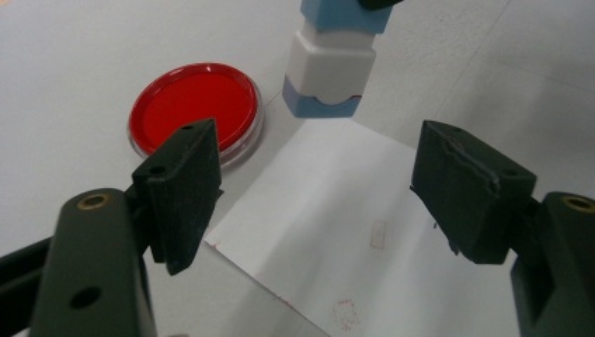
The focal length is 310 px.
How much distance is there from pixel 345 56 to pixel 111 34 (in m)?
0.253

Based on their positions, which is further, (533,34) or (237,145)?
(533,34)

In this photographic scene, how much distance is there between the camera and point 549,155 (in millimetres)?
164

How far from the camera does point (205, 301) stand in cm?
13.6

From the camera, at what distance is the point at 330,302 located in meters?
0.132

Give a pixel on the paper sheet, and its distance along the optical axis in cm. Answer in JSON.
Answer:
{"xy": [365, 232], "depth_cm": 14.8}

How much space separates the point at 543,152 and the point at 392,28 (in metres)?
0.133

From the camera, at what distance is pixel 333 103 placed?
8.9 centimetres

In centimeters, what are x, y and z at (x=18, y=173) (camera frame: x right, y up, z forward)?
(-16.6, -0.3, 18.0)

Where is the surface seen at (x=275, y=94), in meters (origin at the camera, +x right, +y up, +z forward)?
(-0.014, 0.049, 0.201)

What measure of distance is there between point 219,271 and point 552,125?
0.200 meters

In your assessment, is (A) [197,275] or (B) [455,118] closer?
(A) [197,275]

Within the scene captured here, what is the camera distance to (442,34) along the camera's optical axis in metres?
0.224

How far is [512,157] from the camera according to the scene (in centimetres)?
16.4

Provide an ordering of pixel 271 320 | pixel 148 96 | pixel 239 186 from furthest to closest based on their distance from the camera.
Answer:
pixel 148 96, pixel 239 186, pixel 271 320

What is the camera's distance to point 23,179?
178 millimetres

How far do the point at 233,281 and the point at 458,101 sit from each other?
16.7 centimetres

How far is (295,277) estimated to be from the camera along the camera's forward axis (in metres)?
0.138
